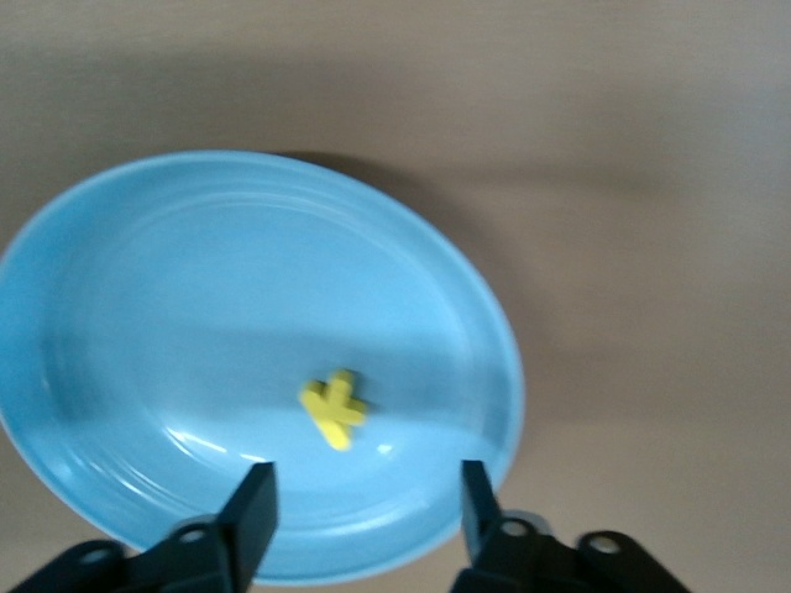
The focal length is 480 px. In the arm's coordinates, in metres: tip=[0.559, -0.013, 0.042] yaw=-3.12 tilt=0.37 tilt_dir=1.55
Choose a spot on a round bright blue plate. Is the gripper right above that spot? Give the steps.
Round bright blue plate: pixel (148, 247)
Where the gripper would land: (375, 404)
Gap right in the image ≈ -0.077 m
Gap up in the image ≈ 0.073 m
Image right, in the arm's axes = (cos(yaw), sin(yaw)) = (cos(-3.12), sin(-3.12)) = (-1.000, -0.022)
Image up, in the arm's axes = (-sin(yaw), cos(yaw)) = (0.022, -1.000)
Move = gap right * image right + gap up * image up = -0.077 * (-1.000, -0.022) + 0.073 * (0.022, -1.000) = (0.079, -0.071) m
Target = tip + move = (0.559, -0.013) + (0.079, -0.071) = (0.638, -0.084) m
Length of the move = sqrt(0.079^2 + (-0.071)^2) = 0.106 m
Lined up (within 0.02 m)? 0.106 >= 0.02, so no
